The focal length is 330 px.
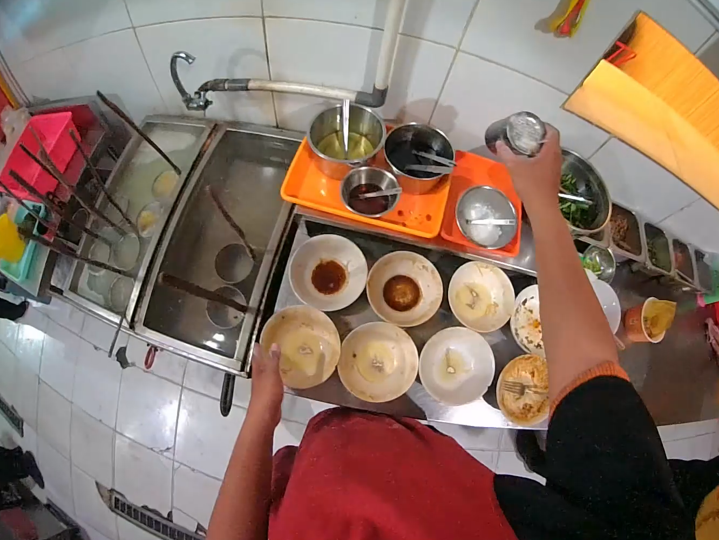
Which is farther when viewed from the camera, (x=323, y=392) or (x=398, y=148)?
(x=398, y=148)

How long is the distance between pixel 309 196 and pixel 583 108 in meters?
0.642

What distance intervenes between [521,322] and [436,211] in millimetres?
334

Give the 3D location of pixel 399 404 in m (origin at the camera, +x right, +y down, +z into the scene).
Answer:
(0.078, 0.285, 0.662)

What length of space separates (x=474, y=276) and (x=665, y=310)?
0.614 m

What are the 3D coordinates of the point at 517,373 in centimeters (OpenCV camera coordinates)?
(35.2, 23.8, 67.0)

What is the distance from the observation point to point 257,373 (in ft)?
1.683

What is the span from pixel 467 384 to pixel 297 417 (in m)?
1.017

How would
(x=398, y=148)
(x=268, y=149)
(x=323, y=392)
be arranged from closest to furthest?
(x=323, y=392) → (x=398, y=148) → (x=268, y=149)

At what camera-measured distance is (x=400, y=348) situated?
26.48 inches

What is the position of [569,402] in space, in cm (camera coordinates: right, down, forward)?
(24.1, 15.7, 31.1)

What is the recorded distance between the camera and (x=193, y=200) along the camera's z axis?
78.4 cm

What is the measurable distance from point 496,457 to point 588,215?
1.340m

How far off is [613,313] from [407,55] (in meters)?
0.811

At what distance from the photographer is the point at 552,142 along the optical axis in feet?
1.338

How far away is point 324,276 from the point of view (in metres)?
0.711

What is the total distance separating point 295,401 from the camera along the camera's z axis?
4.530 feet

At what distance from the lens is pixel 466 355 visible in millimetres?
661

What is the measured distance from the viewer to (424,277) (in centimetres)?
70.7

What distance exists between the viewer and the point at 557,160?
411 millimetres

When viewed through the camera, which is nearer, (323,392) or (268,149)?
(323,392)

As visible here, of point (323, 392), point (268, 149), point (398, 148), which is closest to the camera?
point (323, 392)
